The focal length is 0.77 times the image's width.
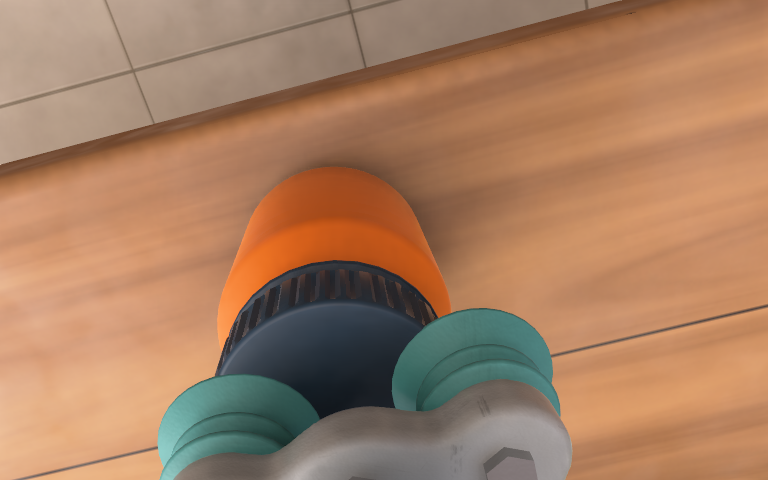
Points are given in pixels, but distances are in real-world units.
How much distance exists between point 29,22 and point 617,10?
928 mm

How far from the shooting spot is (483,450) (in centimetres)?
9.6

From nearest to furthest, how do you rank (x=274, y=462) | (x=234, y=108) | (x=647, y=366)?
1. (x=274, y=462)
2. (x=234, y=108)
3. (x=647, y=366)

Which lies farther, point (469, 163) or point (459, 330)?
point (469, 163)

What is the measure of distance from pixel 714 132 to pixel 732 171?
16mm

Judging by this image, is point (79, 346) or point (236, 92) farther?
point (236, 92)

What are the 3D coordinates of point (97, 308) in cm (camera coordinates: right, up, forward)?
(-10.1, -2.4, 21.1)

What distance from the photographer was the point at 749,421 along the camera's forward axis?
0.789 feet

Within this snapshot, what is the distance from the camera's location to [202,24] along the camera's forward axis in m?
0.877

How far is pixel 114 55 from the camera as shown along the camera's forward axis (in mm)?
889

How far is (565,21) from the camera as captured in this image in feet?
0.661

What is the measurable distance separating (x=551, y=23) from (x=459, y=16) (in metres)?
0.729

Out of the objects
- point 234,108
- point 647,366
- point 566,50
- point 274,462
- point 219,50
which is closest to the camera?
point 274,462

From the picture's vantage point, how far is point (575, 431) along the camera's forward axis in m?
0.239

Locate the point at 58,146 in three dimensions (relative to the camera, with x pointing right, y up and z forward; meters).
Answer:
(-0.509, 0.146, 0.935)

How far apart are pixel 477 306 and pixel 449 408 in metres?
0.119

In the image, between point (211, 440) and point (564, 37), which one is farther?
point (564, 37)

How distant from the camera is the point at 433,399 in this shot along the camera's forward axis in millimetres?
104

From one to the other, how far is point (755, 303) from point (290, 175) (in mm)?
175

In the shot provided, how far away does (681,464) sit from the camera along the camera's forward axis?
0.812ft

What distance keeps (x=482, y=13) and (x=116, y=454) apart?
0.814 metres

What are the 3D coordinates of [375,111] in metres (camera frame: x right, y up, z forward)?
(-0.003, 0.041, 0.190)

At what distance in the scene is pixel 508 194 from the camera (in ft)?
0.661
